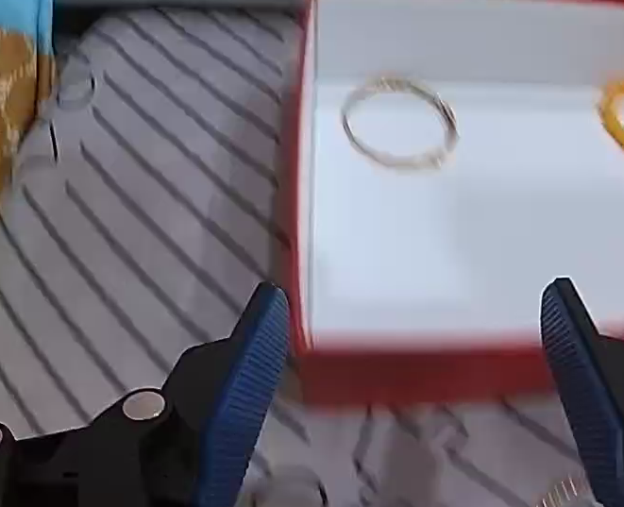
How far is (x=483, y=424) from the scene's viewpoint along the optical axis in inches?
7.97

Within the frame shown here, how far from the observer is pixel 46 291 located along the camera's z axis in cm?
23.1

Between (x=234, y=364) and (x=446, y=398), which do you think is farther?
(x=446, y=398)

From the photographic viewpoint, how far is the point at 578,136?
0.906 ft

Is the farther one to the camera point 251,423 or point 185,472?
point 251,423

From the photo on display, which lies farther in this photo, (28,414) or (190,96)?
(190,96)

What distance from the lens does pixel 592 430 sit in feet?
0.264

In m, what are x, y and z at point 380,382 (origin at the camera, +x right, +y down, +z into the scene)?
(0.020, 0.041, 0.178)

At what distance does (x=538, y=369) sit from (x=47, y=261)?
20.0 centimetres

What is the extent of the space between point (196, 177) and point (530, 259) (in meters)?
0.153

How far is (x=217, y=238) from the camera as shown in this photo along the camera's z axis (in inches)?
9.71

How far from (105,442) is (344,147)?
21.8cm

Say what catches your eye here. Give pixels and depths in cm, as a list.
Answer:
- striped grey mat [147,245]: 24.4 cm
- red box [506,363]: 16.5 cm

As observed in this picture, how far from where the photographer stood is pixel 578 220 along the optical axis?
0.249m

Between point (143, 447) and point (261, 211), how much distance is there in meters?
0.184

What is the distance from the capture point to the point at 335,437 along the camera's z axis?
0.665 feet

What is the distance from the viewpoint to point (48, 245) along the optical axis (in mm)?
242

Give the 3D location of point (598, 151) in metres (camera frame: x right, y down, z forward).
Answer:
(0.147, -0.049, 0.269)
